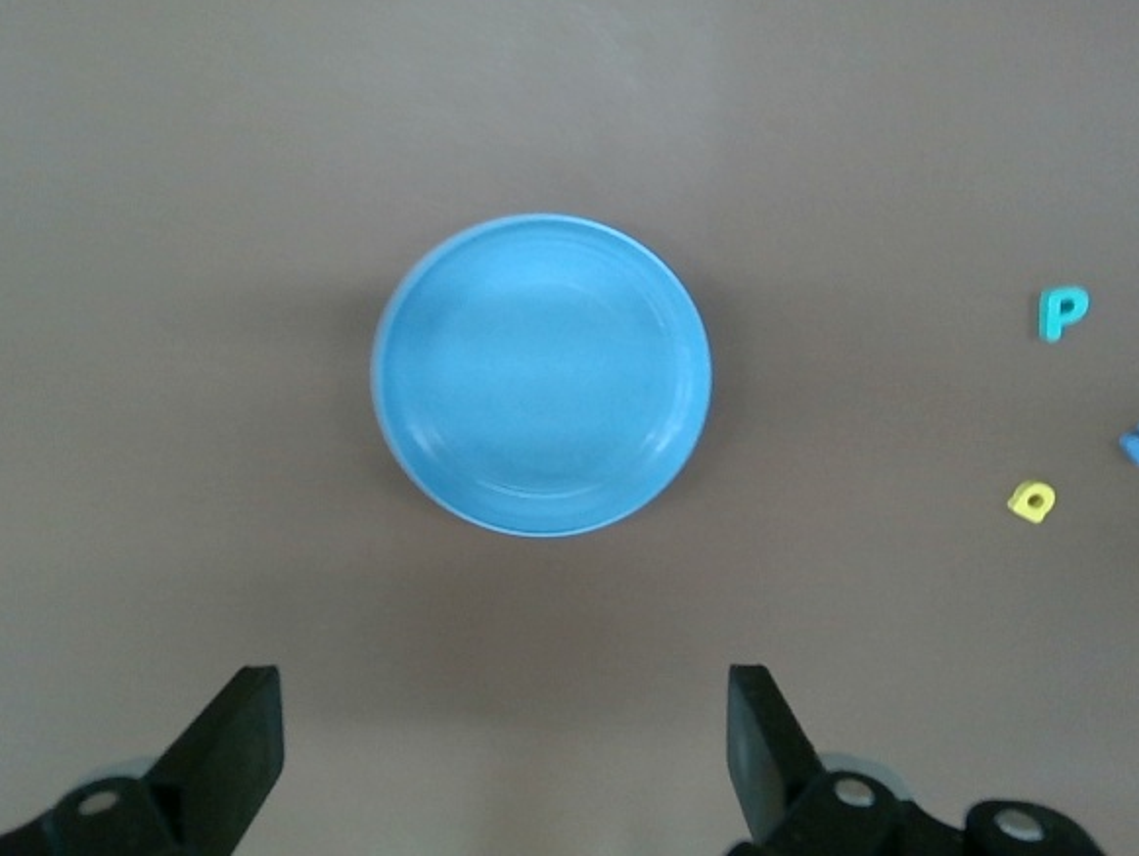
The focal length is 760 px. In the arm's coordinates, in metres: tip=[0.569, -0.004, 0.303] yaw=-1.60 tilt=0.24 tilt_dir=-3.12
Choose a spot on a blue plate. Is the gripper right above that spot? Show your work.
Blue plate: at (541, 371)
Where the gripper would land: (528, 333)
Error right in the picture ≈ 0.007 m
Error up in the picture ≈ -0.024 m
Picture right, in the arm's axes = (cos(yaw), sin(yaw)) = (cos(-1.60), sin(-1.60)) = (-0.029, -1.000)
Picture up, in the arm's axes = (-sin(yaw), cos(yaw)) = (1.000, -0.029)
Move = error right × picture right + error up × picture up = 0.007 × (-0.029, -1.000) + (-0.024) × (1.000, -0.029) = (-0.024, -0.006) m
Target = tip + move = (0.569, -0.004) + (-0.024, -0.006) = (0.545, -0.010) m
Length of the move = √((-0.024)² + (-0.006)²) = 0.025 m
Lined up (within 0.02 m)? 0.025 ≥ 0.02, so no
